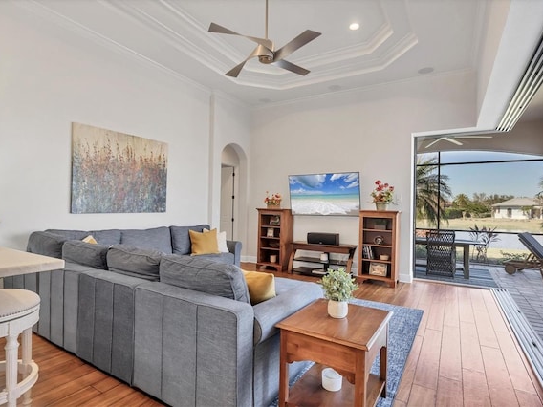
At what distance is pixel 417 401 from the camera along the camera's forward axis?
6.52ft

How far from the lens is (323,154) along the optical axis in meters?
5.95

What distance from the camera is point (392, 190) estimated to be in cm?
510

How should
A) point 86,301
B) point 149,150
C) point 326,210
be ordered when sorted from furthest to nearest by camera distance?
point 326,210 → point 149,150 → point 86,301

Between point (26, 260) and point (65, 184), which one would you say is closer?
point (26, 260)

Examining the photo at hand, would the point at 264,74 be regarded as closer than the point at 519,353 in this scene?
No

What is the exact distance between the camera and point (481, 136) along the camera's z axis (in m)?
4.91

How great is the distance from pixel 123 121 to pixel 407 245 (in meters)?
4.89

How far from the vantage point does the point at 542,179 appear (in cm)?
393

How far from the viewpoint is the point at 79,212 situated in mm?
3991

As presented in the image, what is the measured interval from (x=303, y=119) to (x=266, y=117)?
923mm

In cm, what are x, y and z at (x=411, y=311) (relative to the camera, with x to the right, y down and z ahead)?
(169, 131, 363)

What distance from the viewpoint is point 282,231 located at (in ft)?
19.5

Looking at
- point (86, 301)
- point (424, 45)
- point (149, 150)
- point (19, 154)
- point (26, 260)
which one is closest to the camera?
point (26, 260)

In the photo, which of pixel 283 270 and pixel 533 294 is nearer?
pixel 533 294

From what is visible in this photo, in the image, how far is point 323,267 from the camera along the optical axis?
225 inches

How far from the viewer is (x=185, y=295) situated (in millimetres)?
1829

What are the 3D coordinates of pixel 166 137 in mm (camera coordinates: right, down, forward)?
(-1741, -1109, 5131)

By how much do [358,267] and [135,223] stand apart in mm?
3709

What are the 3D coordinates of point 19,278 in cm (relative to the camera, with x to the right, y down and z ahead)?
(-244, 73, 302)

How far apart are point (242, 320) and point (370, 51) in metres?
4.44

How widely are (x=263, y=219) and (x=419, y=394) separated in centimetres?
449

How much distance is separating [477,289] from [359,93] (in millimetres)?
3832
